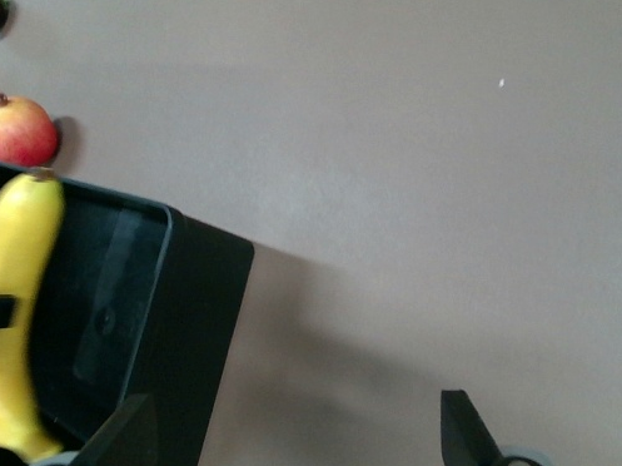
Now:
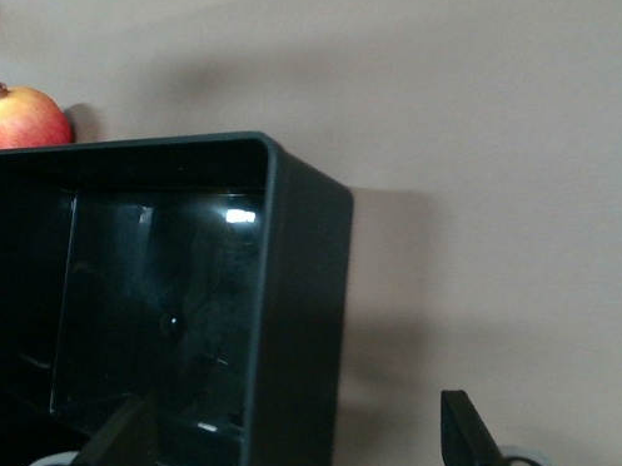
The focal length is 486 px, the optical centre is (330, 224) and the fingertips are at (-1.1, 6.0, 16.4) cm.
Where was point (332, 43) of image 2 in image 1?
[267, 122]
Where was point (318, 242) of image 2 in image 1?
[208, 288]
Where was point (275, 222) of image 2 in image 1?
[163, 276]
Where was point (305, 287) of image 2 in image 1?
[190, 321]
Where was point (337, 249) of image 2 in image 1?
[230, 293]
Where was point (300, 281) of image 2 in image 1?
[185, 317]
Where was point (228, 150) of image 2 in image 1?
[149, 208]
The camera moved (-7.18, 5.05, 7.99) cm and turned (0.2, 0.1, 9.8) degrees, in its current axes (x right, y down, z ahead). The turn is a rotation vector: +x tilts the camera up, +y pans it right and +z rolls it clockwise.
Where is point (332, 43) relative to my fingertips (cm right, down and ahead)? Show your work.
Match in image 1: (267, 122)
Lens distortion: small
With the camera's turn undone = (267, 122) rotated by (-0.2, -0.1, -9.8) degrees = (250, 136)
Shift in y = 136 − 43 = 93 px
Pixels from centre = 136 − 224 = -88 px
Depth = (focal length × move down − pixels from centre × move ahead) ÷ shift = (486 × 5.05 − (-88) × 7.99) ÷ 93 = (2454.3 − (-703.12)) ÷ 93 = 3157.42 ÷ 93 = 34.0 cm
Right of the camera = (x − centre x) × depth ÷ focal length = (332 − 330) × 34.0 ÷ 486 = 0.1 cm
Down from the camera = (y − centre y) × depth ÷ focal length = (43 − 224) × 34.0 ÷ 486 = -12.7 cm
From the fingertips = (right, down, depth) − fingertips = (0.1, -12.7, 34.0) − (-1.1, 6.0, 16.4) = (1.2, -18.7, 17.6) cm
Would the fingertips close on that exact spot? no
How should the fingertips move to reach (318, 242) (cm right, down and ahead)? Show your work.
Match in image 1: (208, 288)
Lens distortion: small
With the camera's turn undone = (208, 288) rotated by (-0.2, -0.1, -9.8) degrees = (220, 310)
Shift in x = 220 − 318 = -98 px
Pixels from centre = 220 − 330 = -110 px
Depth = (focal length × move right − pixels from centre × move ahead) ÷ shift = (486 × (-7.18) − (-110) × 7.99) ÷ (-98) = (-3489.48 − (-878.9)) ÷ (-98) = -2610.58 ÷ (-98) = 26.6 cm
Right of the camera = (x − centre x) × depth ÷ focal length = (318 − 330) × 26.6 ÷ 486 = -0.7 cm
Down from the camera = (y − centre y) × depth ÷ focal length = (242 − 224) × 26.6 ÷ 486 = 1.0 cm
From the fingertips = (right, down, depth) − fingertips = (-0.7, 1.0, 26.6) − (-1.1, 6.0, 16.4) = (0.4, -5.0, 10.2) cm
Would the fingertips close on that exact spot? no
